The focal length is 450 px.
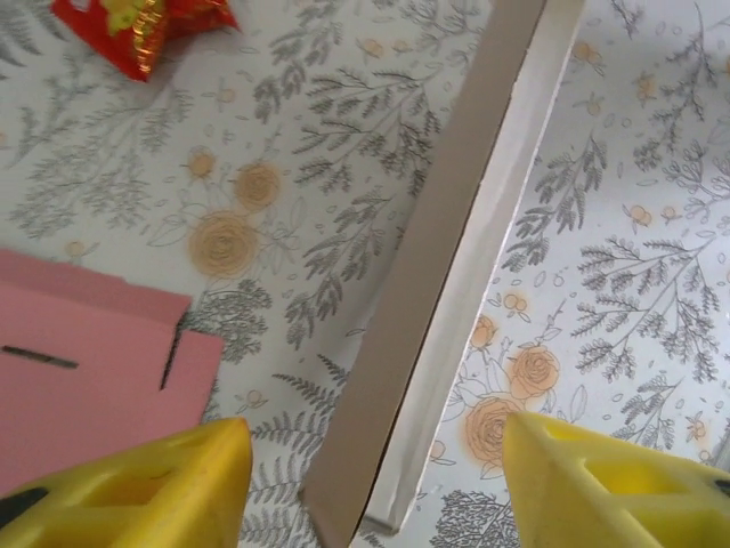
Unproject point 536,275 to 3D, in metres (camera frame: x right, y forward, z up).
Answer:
(0.102, 0.269, -0.001)

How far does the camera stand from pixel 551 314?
0.27m

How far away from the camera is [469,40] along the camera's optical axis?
0.29 meters

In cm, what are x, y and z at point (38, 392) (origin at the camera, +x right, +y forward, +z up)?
(-17.4, 23.1, -6.2)

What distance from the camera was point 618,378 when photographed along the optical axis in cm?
26.0

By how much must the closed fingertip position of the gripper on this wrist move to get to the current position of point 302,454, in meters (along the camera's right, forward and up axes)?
(-0.039, 0.155, -0.067)

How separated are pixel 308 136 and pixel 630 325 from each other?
229 mm

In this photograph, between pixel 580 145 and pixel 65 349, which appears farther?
pixel 580 145

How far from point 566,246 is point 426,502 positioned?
0.565 feet

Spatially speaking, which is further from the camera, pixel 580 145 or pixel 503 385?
pixel 580 145

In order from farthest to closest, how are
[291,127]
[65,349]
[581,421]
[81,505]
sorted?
[291,127] > [581,421] > [65,349] > [81,505]

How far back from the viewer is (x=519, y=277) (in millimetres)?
269

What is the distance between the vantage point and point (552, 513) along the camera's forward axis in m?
0.07

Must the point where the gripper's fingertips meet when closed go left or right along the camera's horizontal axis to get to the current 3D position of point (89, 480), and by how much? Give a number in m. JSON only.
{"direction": "left", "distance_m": 0.045}

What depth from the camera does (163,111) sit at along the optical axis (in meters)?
0.28

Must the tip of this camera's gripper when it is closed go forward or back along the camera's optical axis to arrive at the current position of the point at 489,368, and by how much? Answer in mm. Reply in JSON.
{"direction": "forward", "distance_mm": 166}

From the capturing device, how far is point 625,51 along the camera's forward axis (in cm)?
29.6

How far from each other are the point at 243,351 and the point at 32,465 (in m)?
0.12

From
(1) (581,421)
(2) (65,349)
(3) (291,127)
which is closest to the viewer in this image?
(2) (65,349)

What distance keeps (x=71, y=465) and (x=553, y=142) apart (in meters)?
0.33

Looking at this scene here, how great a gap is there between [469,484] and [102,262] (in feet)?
0.82

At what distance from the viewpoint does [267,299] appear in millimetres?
263

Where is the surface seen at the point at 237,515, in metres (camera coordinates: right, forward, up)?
(-0.026, 0.087, -0.047)

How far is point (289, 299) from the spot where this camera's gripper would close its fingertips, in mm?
178

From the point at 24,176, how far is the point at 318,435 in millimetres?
240

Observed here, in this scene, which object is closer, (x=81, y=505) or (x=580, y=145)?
(x=81, y=505)

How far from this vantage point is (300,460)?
0.25 metres
